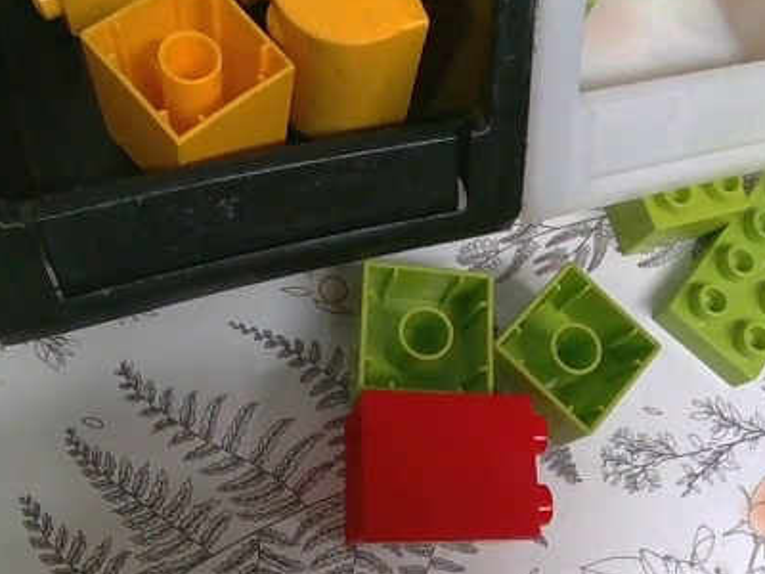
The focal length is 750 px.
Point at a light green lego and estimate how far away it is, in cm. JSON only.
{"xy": [572, 354], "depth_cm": 18.7}
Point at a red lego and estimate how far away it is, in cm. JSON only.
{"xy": [440, 465], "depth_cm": 15.8}
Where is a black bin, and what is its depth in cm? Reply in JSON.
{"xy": [67, 240], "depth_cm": 14.4}
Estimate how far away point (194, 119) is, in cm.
16.5
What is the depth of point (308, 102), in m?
0.180
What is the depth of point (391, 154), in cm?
16.0
